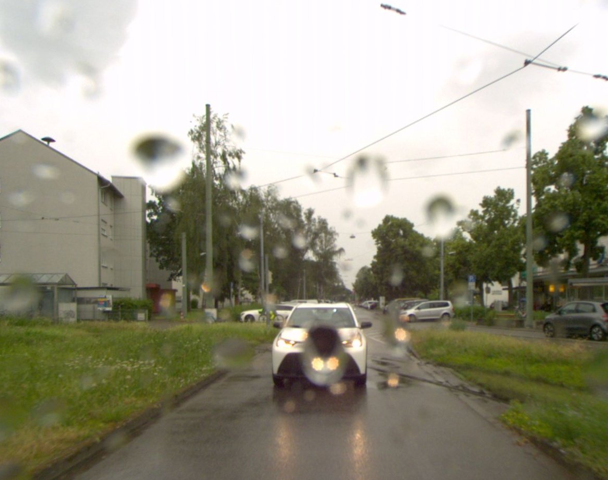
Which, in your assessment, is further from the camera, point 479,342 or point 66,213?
point 66,213

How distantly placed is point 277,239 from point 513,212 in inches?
1210

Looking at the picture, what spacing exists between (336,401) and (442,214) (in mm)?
43048

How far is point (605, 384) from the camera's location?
749cm

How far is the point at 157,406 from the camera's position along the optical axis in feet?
23.0

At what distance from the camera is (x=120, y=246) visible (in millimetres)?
45552

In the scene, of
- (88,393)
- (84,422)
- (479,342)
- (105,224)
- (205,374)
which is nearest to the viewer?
(84,422)

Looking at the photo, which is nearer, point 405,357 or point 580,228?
point 405,357

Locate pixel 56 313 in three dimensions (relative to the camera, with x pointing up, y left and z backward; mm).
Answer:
(-4186, 13550, -27004)

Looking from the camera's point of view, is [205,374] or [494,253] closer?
[205,374]

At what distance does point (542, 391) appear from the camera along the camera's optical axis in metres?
7.47

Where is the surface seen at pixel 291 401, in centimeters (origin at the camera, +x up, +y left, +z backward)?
(-270, 19, -764)

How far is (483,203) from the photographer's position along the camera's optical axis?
41.8 meters

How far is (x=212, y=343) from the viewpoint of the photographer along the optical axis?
1245cm

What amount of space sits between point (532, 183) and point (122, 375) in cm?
2379

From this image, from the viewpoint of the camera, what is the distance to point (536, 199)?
99.1 ft

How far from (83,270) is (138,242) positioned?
733cm

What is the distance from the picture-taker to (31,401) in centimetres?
562

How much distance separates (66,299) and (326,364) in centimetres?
2781

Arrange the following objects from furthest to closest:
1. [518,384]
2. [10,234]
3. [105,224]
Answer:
[105,224] → [10,234] → [518,384]

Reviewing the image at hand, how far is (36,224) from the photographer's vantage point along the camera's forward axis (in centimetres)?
3937

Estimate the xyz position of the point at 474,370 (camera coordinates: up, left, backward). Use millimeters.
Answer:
(-2867, -3767, -9919)

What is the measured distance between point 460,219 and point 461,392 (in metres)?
43.8
